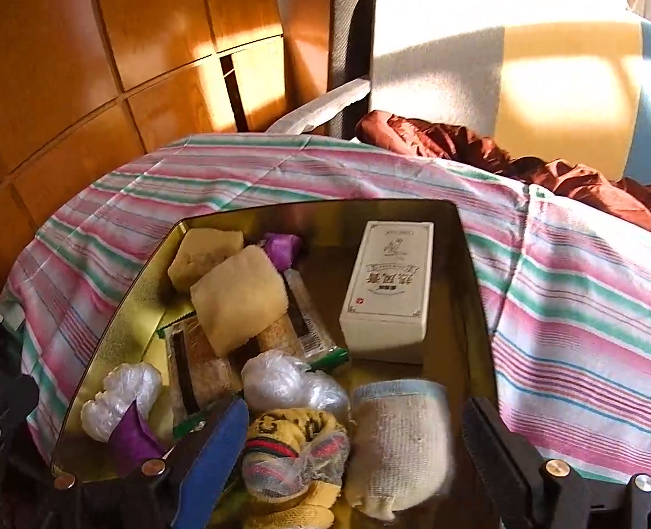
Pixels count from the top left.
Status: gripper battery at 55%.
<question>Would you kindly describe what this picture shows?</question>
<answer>A gripper reaches toward a gold tray of sponges, socks, packaged items and a small box, set on a striped cloth in a sunlit room.</answer>
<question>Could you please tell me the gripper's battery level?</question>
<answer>55%.</answer>
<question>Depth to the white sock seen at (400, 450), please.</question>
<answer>13.8 cm</answer>
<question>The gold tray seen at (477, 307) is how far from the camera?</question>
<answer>19.1 cm</answer>
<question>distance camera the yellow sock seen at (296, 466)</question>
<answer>12.6 cm</answer>
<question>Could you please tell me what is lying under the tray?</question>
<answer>A striped cloth.</answer>
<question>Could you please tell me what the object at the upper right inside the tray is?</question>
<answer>It is a small white box with Chinese writing on it.</answer>
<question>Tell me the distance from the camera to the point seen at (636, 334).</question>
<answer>19.5 cm</answer>
